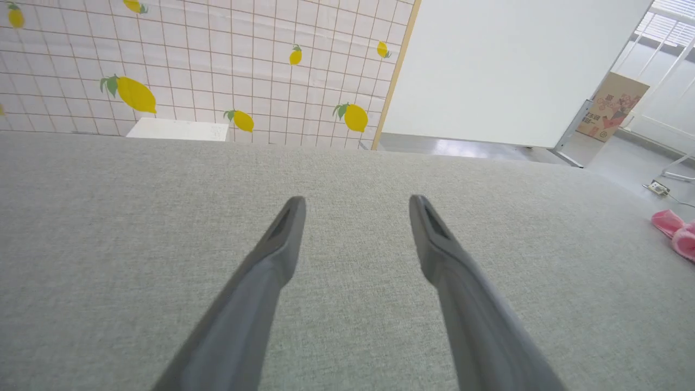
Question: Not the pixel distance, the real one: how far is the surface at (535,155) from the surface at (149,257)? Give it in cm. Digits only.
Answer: 170.0

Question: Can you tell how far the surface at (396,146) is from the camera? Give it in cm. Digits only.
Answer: 115.8

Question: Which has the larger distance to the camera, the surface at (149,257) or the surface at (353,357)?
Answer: surface at (149,257)

